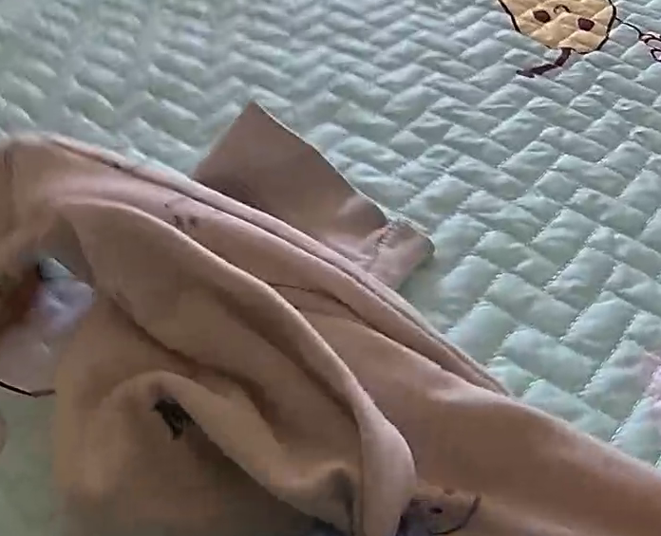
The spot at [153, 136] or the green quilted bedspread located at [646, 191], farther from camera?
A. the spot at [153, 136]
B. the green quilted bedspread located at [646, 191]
A. the spot at [153, 136]
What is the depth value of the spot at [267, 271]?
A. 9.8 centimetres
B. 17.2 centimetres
B. 17.2 centimetres
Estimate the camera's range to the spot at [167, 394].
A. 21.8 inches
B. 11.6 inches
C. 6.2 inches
C. 6.2 inches
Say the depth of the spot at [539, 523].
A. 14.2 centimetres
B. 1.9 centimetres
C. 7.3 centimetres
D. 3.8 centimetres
A. 14.2 centimetres
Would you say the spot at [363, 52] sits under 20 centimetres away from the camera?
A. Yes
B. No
B. No
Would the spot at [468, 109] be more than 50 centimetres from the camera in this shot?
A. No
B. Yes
A. No
